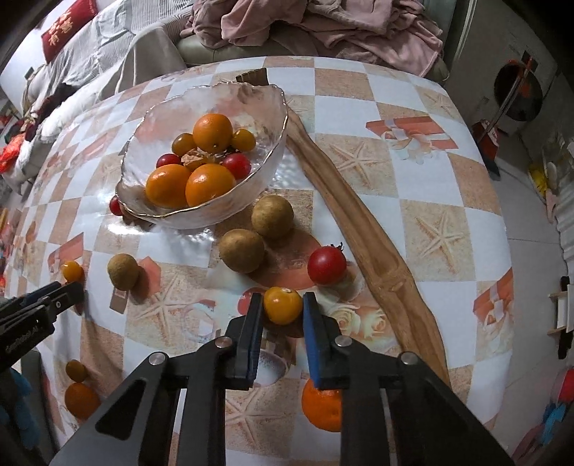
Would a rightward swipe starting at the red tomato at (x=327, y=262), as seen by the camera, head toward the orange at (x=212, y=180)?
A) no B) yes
A
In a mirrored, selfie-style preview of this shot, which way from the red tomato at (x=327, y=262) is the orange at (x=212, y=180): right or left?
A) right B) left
A
